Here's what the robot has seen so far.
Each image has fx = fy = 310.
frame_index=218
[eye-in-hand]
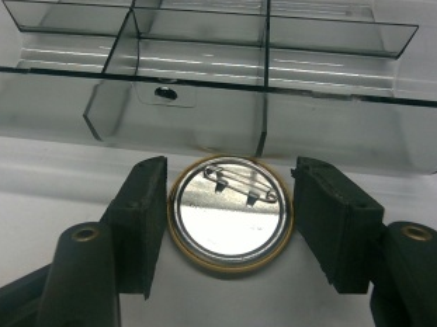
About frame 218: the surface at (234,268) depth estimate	9.1 centimeters
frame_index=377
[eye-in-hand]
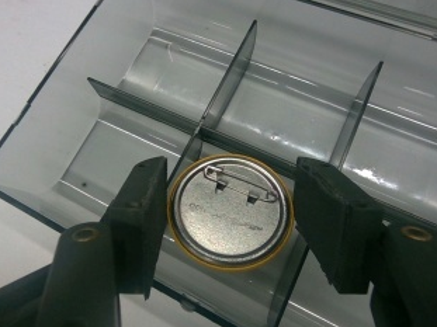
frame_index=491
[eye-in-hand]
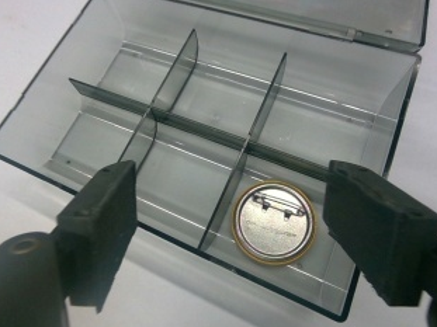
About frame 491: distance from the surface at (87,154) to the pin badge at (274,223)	12.3 centimeters
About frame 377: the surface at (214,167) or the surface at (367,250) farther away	the surface at (214,167)
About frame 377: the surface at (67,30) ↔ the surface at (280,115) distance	13.8 centimeters
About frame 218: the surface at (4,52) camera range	13.5 centimeters
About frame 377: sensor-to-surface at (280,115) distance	15.4 centimeters
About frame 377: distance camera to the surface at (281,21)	16.6 centimeters
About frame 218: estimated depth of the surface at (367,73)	13.8 centimeters
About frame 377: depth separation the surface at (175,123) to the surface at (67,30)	3.6 centimeters
